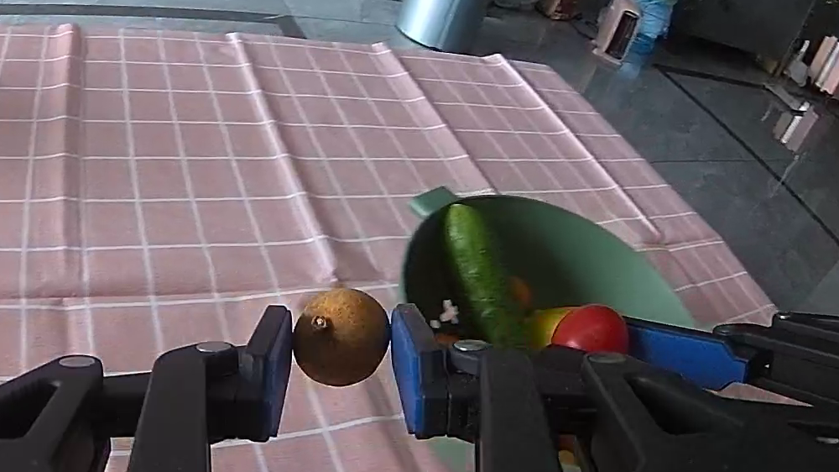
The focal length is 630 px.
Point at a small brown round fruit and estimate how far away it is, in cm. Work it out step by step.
Location: (342, 336)
Edge pixels: (325, 384), (356, 290)
Apparent span = sqrt((356 - 325)^2 + (384 - 290)^2) = 99 px
Actual span ≈ 2.4 cm
Depth = focal length * actual span / apparent span = 630 * 2.4 / 99 = 15.3 cm
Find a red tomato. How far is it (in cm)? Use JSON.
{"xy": [594, 328], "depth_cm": 18.7}
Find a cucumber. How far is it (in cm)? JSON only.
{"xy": [472, 249], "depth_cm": 35.0}
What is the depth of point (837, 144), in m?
2.68
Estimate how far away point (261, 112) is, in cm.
54.5
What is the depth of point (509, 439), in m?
0.07
